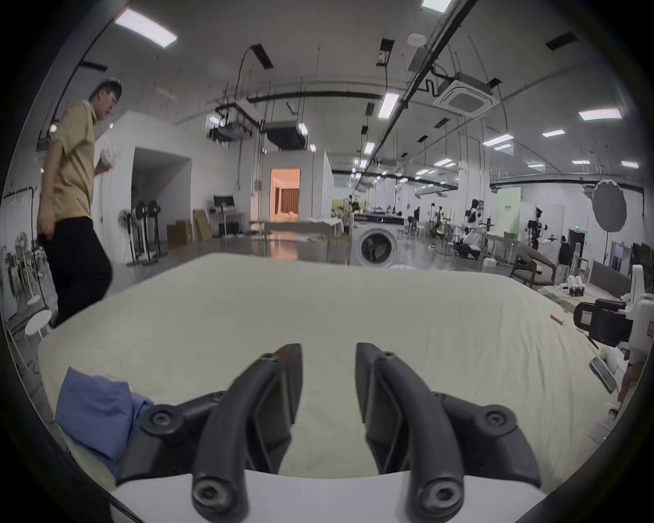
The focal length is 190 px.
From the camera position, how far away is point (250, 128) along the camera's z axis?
5.20 metres

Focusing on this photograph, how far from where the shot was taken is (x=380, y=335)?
17.09 inches

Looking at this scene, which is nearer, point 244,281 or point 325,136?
point 244,281

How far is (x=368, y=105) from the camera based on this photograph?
5630mm

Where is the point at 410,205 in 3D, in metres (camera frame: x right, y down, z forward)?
(3.547, -2.438, 7.534)

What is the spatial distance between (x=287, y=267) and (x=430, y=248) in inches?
206.29

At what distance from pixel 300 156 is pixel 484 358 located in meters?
7.22

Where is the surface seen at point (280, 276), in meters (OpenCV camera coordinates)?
(-0.198, 0.060, 0.796)

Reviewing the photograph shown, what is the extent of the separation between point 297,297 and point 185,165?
564.5 centimetres

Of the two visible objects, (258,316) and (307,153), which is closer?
(258,316)

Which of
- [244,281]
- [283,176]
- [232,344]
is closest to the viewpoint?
[232,344]

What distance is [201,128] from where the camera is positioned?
5.14 m

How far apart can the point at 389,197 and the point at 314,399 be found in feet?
27.34

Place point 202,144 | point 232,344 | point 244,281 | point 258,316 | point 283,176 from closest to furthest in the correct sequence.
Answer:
point 232,344
point 258,316
point 244,281
point 202,144
point 283,176

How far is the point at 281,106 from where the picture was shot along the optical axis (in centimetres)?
576.0

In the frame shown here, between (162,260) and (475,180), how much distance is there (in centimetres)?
913.8

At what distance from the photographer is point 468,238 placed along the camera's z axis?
4.05 m

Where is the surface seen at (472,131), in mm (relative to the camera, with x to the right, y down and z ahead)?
(5365, -4838, 4653)

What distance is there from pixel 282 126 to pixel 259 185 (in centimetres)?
237.8

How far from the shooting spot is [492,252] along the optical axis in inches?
176.94

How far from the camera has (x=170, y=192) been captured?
4.04 meters

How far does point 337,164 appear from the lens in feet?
27.21

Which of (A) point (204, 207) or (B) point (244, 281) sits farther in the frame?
(A) point (204, 207)
